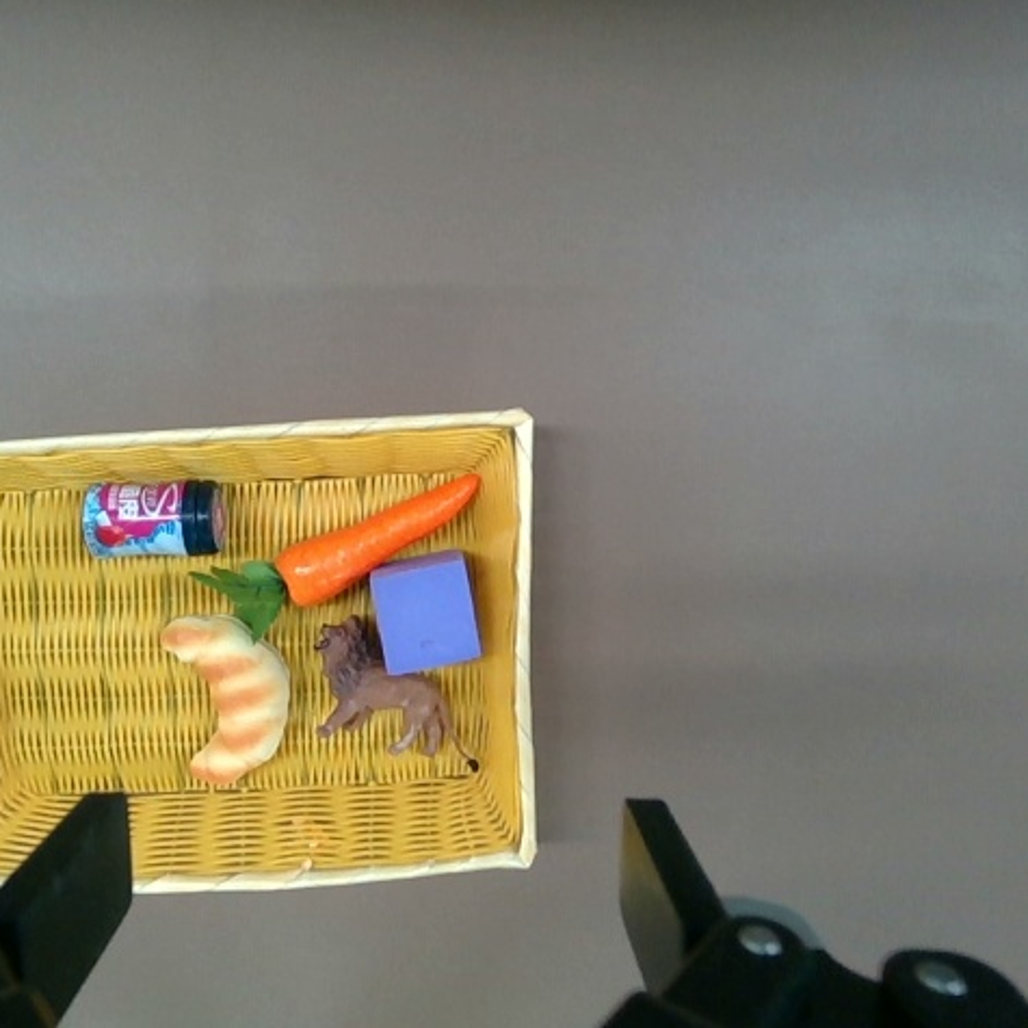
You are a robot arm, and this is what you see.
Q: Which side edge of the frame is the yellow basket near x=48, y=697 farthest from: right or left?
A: Right.
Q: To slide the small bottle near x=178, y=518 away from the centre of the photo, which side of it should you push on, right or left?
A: Right.
